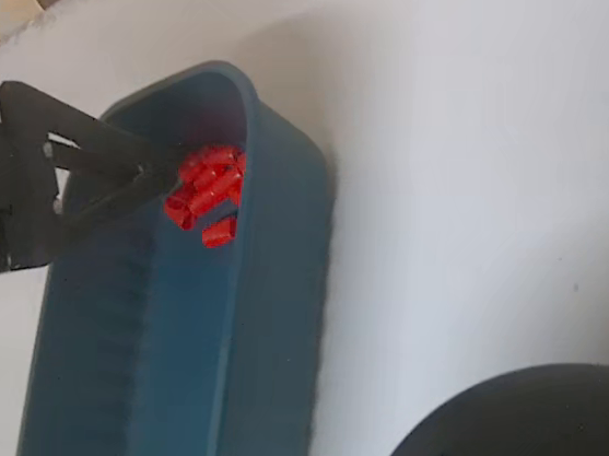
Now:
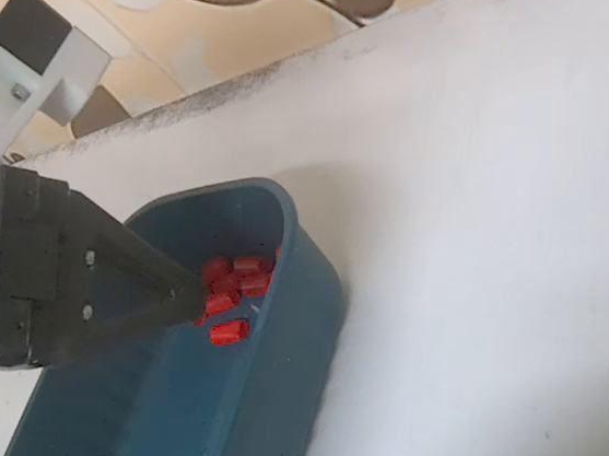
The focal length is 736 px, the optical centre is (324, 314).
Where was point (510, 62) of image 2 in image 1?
out of view
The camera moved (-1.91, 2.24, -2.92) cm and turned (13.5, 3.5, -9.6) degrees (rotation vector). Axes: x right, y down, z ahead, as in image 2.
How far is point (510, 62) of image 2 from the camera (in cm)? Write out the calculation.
In image 1: out of view, so can't triangulate
Estimated depth ~ 40.8 cm
